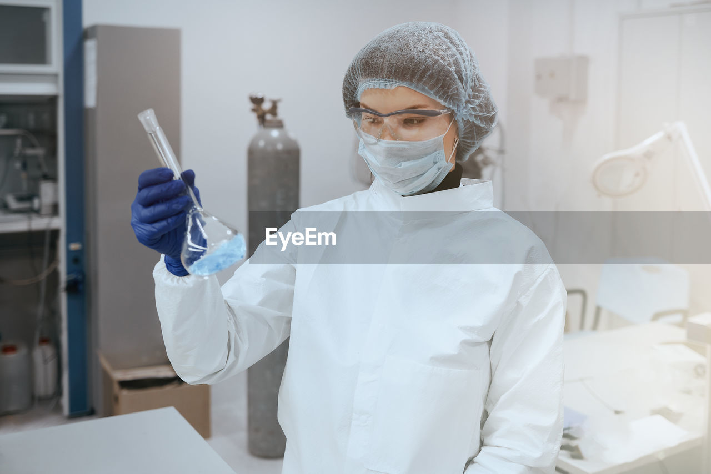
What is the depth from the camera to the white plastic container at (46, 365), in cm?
295.1
